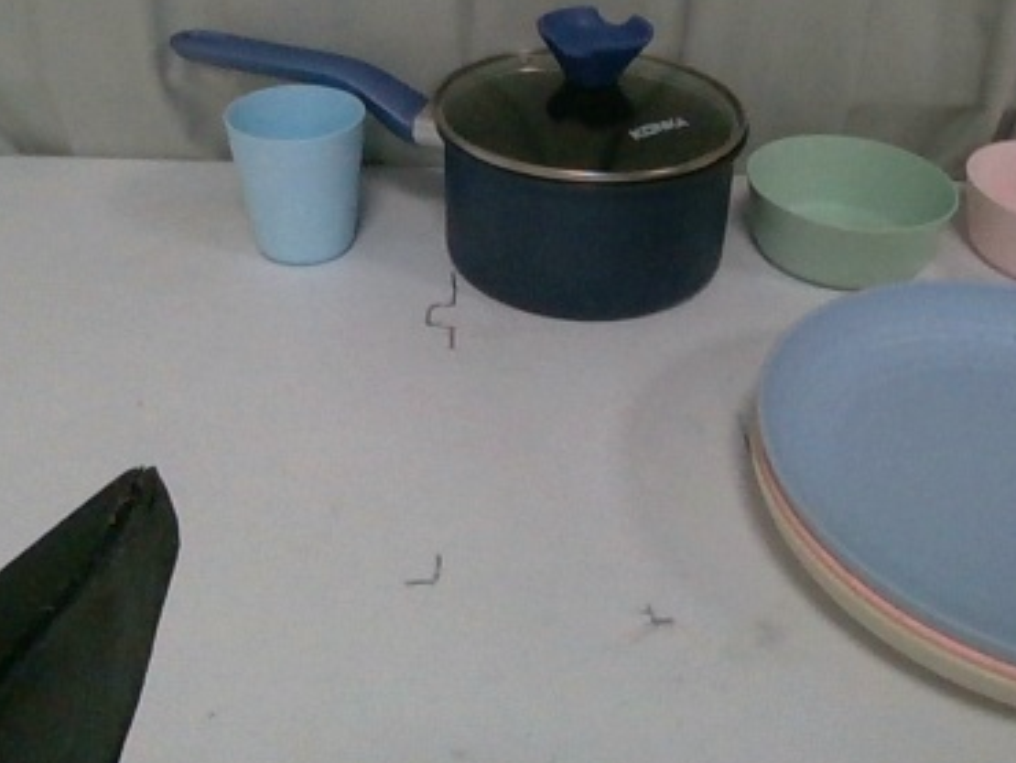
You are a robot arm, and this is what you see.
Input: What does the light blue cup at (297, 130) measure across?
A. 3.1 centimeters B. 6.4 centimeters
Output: B
